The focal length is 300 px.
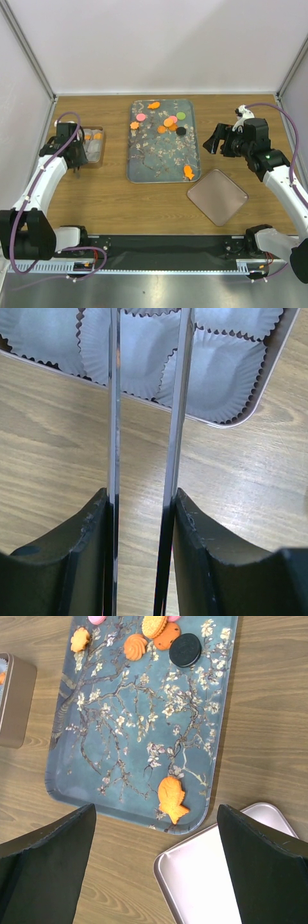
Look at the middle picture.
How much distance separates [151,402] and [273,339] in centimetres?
9.3

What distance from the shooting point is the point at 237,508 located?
274mm

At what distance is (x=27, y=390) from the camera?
24.3cm

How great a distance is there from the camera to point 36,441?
255mm

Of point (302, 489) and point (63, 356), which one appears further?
point (302, 489)

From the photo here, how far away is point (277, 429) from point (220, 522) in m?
0.10

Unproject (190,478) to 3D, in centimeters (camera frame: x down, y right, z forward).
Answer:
(1.5, 3.3, 26.6)

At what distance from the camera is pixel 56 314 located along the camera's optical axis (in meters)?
0.20

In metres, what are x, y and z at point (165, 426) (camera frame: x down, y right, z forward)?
(-0.030, 0.009, 0.252)

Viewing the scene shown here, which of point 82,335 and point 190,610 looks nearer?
point 190,610

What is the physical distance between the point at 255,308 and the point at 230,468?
5.06 inches

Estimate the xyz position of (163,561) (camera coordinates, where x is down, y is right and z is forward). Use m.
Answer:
(0.042, 0.004, 0.127)

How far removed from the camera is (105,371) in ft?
0.70

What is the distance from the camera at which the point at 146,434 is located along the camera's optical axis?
10.01 inches

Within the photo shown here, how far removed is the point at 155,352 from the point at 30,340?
0.09 metres

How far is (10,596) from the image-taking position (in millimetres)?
44

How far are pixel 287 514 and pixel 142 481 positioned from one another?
0.14m

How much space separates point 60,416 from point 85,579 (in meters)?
0.19

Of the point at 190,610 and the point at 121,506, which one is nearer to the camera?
the point at 190,610

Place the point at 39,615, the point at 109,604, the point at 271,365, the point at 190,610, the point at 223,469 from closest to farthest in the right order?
1. the point at 39,615
2. the point at 190,610
3. the point at 109,604
4. the point at 271,365
5. the point at 223,469

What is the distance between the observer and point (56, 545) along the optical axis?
7.9 cm

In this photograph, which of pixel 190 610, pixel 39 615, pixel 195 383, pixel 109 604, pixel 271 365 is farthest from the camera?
pixel 195 383

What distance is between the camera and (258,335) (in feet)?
0.68
